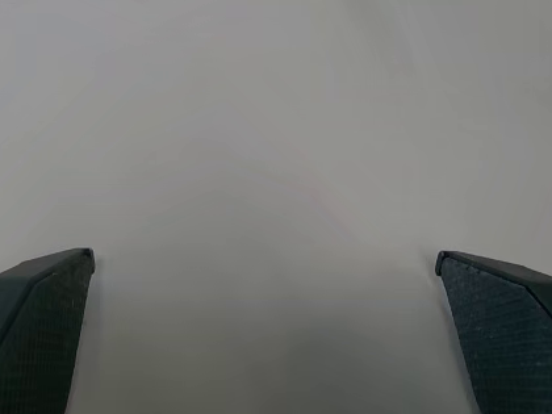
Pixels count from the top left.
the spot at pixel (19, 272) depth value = 2.9 inches
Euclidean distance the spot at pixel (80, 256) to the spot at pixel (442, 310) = 2.8 inches
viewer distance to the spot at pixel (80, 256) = 3.4 inches
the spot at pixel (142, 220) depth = 4.3 inches
